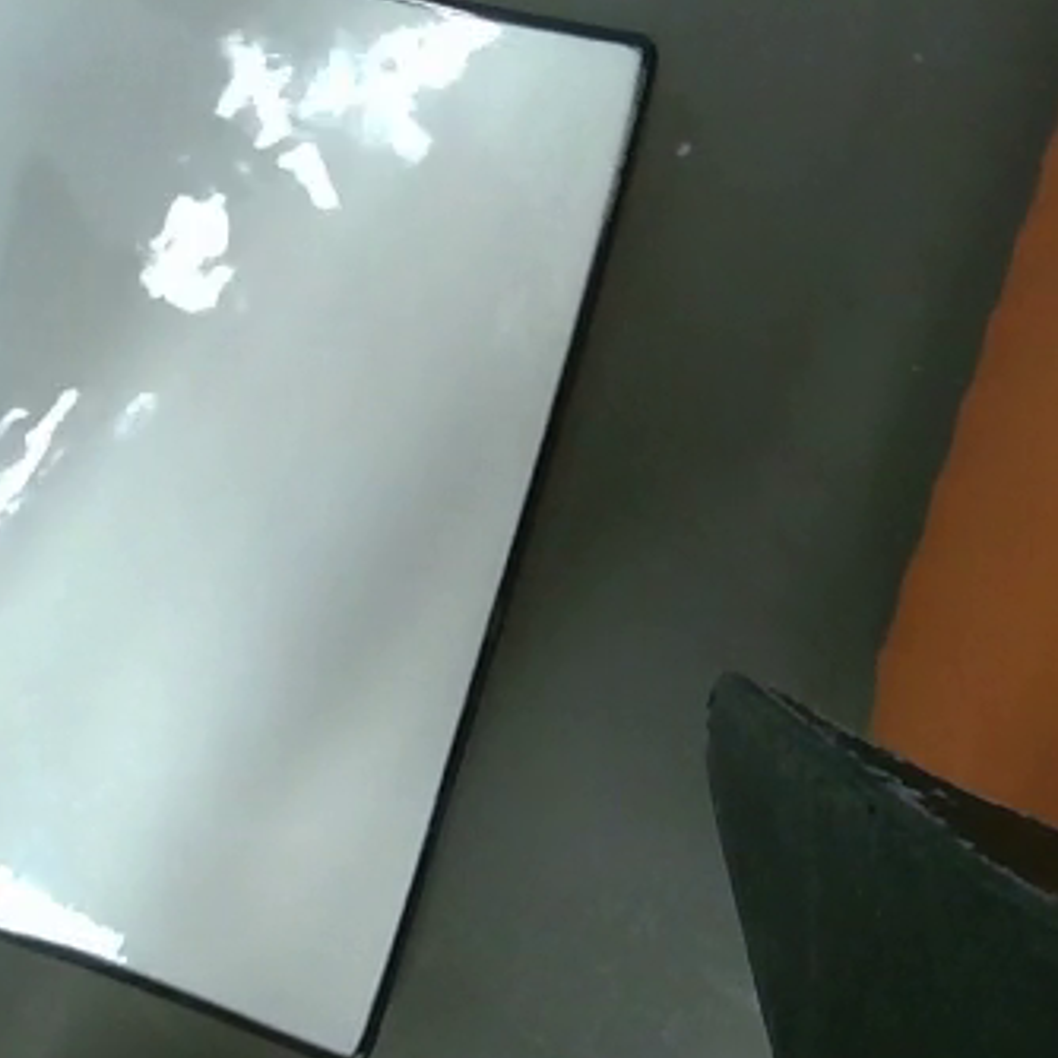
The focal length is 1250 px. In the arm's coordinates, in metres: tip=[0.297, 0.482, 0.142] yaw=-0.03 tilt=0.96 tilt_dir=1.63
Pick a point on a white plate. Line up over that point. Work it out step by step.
White plate: pixel (90, 318)
Spot straight below the gripper: (409, 675)
Error right in the picture ≈ -0.069 m
Error up in the picture ≈ 0.076 m
Picture right, in the arm's axes = (cos(yaw), sin(yaw)) = (cos(-0.03), sin(-0.03)) = (1.000, -0.030)
Picture up, in the arm's axes = (-sin(yaw), cos(yaw)) = (0.030, 1.000)
Move = error right * picture right + error up * picture up = -0.069 * (1.000, -0.030) + 0.076 * (0.030, 1.000) = (-0.067, 0.078) m
Goal = tip + move = (0.297, 0.482) + (-0.067, 0.078) = (0.230, 0.560) m
Distance to move = sqrt((-0.067)^2 + 0.078^2) = 0.103 m
Lined up already (within 0.02 m)? 0.103 >= 0.02, so no
